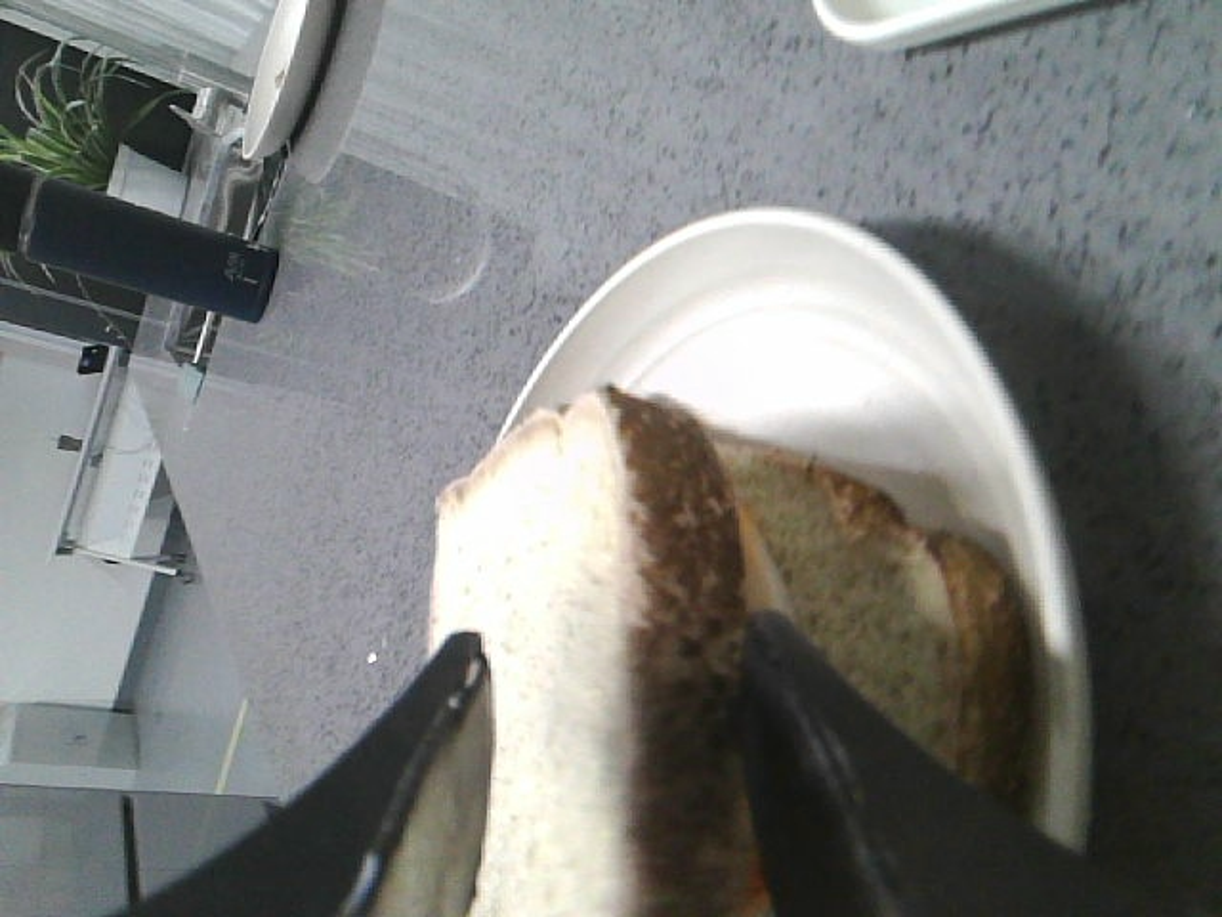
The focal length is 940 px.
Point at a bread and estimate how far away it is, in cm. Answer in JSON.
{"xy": [909, 610], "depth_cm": 14.7}
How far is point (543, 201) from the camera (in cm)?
36.6
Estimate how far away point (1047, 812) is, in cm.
11.7
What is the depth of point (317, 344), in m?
0.63
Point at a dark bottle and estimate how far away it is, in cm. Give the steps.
Position in the image: (62, 224)
Endpoints: (118, 284), (142, 207)
Span in the image = sqrt((142 - 118)^2 + (284 - 207)^2) = 81 px
Physical span: about 6.6 cm
Depth = focal length * physical span / span in the image = 940 * 6.6 / 81 = 76.6 cm
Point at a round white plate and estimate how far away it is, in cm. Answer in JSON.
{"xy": [298, 52], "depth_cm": 85.2}
